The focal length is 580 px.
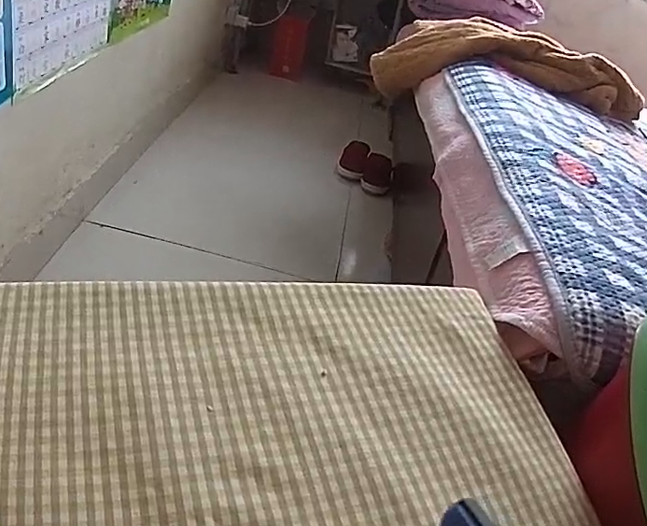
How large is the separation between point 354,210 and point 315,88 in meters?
0.98

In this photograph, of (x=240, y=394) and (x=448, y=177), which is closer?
(x=240, y=394)

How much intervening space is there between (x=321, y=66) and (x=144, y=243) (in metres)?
1.54

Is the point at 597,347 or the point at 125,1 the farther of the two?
the point at 125,1

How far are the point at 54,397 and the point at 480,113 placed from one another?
35.50 inches

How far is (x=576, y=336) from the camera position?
48.3cm

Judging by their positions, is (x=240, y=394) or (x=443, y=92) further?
(x=443, y=92)

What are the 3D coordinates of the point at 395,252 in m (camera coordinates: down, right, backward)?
(-0.026, 0.168, -1.337)

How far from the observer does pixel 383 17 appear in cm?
235.0

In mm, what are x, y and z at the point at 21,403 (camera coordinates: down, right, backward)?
(87, -192, -323)

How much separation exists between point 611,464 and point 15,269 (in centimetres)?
100.7

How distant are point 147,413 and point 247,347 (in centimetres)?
10.0

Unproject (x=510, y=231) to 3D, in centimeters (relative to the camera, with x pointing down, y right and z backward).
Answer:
(-4.1, 21.7, -64.2)

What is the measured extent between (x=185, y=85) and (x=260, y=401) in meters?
1.66

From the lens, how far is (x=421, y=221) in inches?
44.36

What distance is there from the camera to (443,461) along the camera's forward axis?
380mm

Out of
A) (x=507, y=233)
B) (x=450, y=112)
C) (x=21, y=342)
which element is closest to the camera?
(x=21, y=342)

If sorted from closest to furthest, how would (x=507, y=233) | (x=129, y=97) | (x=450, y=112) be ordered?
1. (x=507, y=233)
2. (x=450, y=112)
3. (x=129, y=97)

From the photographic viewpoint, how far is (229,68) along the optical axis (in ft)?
7.52

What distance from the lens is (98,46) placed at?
43.86 inches

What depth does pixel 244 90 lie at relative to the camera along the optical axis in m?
2.16

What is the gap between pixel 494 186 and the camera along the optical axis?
0.76 metres

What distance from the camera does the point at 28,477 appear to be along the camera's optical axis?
0.28 meters
